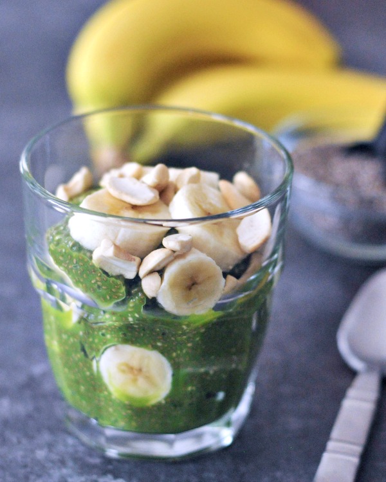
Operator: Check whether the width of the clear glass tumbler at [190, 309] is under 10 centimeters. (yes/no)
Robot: yes
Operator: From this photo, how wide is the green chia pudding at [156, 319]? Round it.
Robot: 7 centimeters
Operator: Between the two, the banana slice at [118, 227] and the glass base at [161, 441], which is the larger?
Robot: the glass base
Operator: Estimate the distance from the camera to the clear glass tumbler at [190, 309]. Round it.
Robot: 27 centimeters
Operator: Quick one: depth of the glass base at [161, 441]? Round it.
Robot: 31 centimeters
